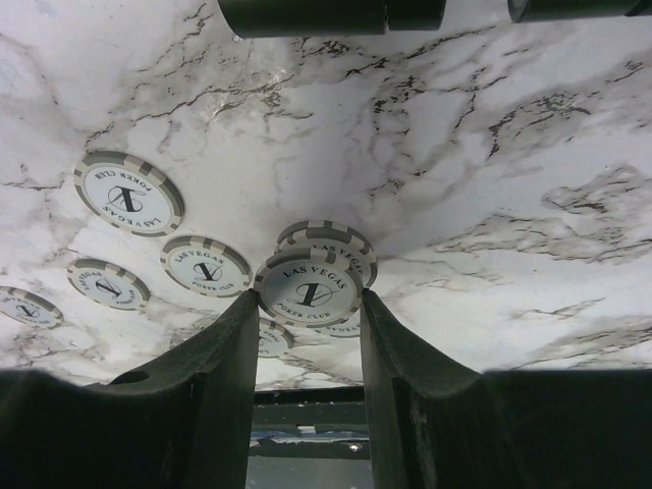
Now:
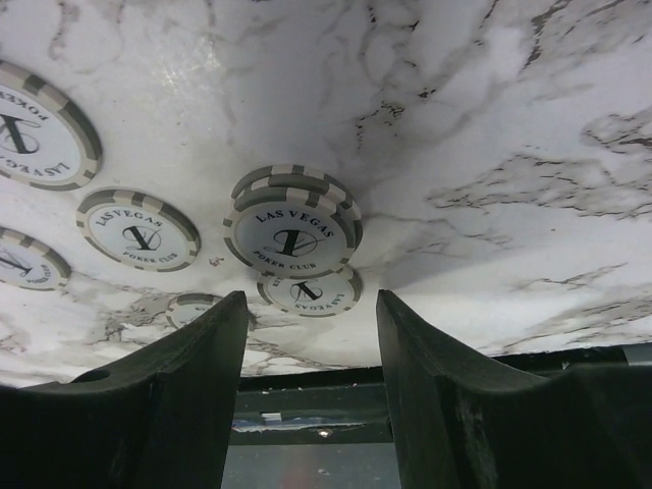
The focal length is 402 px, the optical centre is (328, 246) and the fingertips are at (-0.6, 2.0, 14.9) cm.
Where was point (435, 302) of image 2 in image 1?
[444, 327]
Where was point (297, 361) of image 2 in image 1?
[329, 376]
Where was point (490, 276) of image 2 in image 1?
[488, 307]
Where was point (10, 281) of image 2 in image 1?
[104, 302]
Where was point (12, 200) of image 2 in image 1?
[116, 242]
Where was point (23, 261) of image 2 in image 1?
[116, 287]
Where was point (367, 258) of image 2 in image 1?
[384, 290]
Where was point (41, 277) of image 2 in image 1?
[127, 299]
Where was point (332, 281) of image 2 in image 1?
[356, 307]
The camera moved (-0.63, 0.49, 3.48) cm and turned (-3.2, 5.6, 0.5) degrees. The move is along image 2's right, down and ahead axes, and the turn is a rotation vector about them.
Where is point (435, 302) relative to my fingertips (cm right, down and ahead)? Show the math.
In image 1: (444, 327)
Lens distortion: small
Without the rotation = (444, 327) rotated by (3.2, -5.6, -0.5) degrees = (402, 301)
Parallax in x = 402 − 435 = -33 px
Pixels from centre = 402 − 328 = 74 px
Depth = (focal length × move right − pixels from centre × move ahead) / parallax = (402 × (-0.63) − 74 × 3.48) / (-33) = (-253.26 − 257.52) / (-33) = -510.78 / (-33) = 15.5 cm
Right of the camera = (x − centre x) × depth / focal length = (435 − 328) × 15.5 / 402 = 4.1 cm
Down from the camera = (y − centre y) × depth / focal length = (302 − 246) × 15.5 / 402 = 2.2 cm
Offset = (right, down, depth) − fingertips = (4.1, 2.2, 15.5) − (-0.6, 2.0, 14.9) = (4.7, 0.2, 0.6) cm
Between the fingers? maybe
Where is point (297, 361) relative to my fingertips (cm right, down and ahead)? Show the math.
In image 1: (329, 376)
Lens distortion: small
Without the rotation = (329, 376) rotated by (3.2, -5.6, -0.5) degrees = (291, 352)
Parallax in y = 352 − 361 = -9 px, too small to triangulate
Depth ≈ 21.7 cm
Right of the camera = (x − centre x) × depth / focal length = (297 − 328) × 21.7 / 402 = -1.7 cm
Down from the camera = (y − centre y) × depth / focal length = (361 − 246) × 21.7 / 402 = 6.2 cm
Offset = (right, down, depth) − fingertips = (-1.7, 6.2, 21.7) − (-0.6, 2.0, 14.9) = (-1.1, 4.2, 6.8) cm
Between the fingers? no
